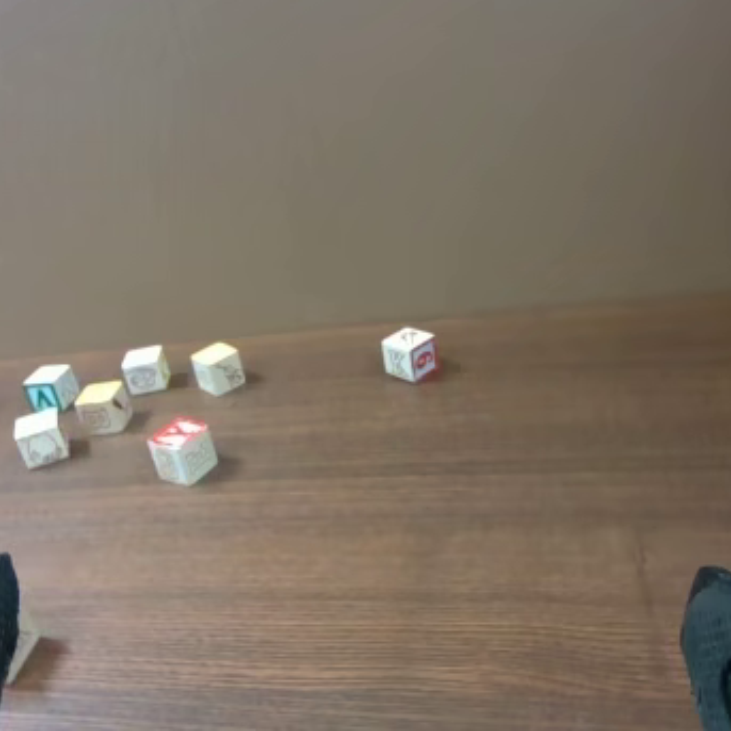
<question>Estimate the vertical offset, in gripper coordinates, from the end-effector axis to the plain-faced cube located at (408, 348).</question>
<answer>147 mm down</answer>
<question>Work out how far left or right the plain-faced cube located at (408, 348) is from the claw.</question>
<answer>40 mm right</answer>
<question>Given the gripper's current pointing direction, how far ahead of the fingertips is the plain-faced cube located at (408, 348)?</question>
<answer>401 mm</answer>
